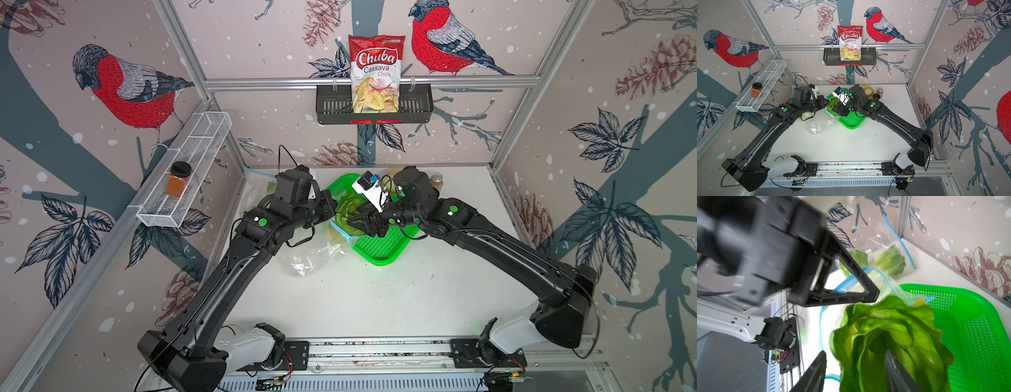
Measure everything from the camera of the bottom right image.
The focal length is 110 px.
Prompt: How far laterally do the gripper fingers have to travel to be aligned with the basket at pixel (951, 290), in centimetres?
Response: right by 29.5

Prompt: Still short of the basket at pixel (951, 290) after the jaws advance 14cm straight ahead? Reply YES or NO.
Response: YES

